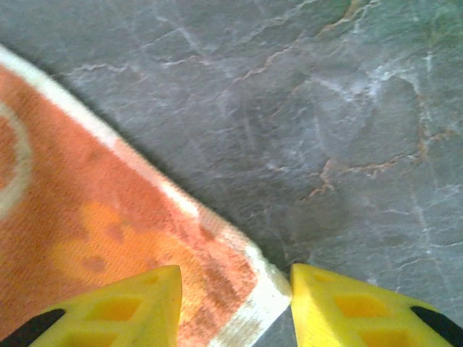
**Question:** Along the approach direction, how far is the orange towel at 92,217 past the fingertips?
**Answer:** 1.8 centimeters

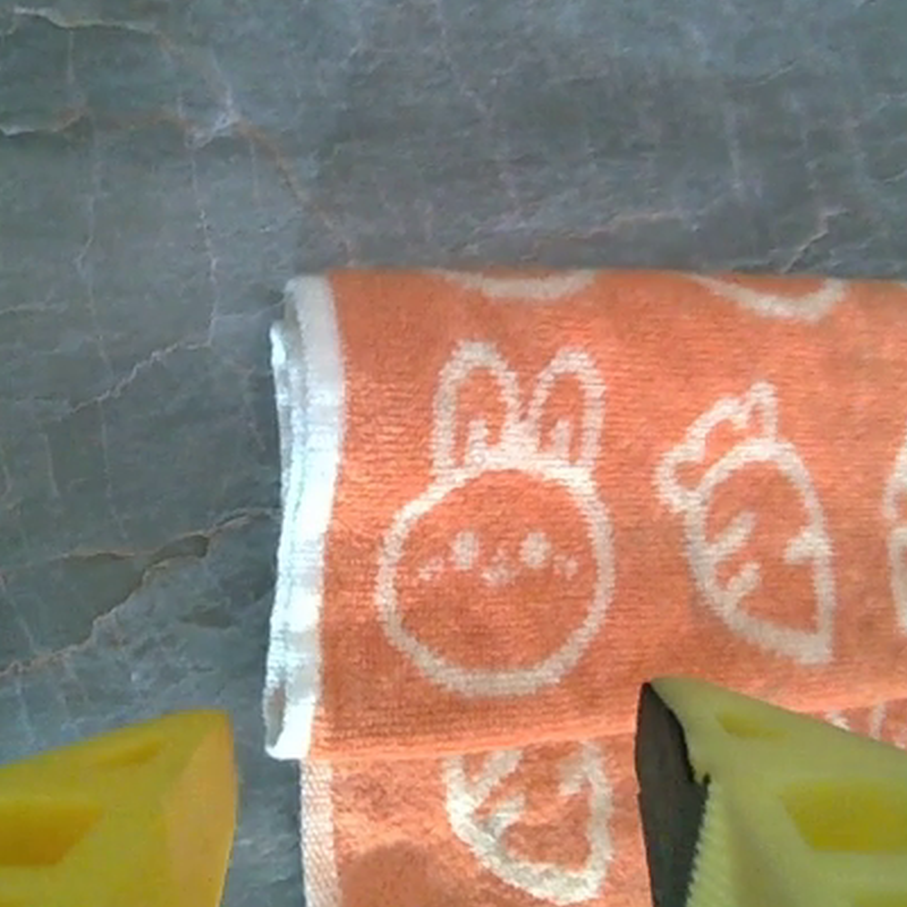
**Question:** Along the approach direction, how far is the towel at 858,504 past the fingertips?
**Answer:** 9.6 centimeters

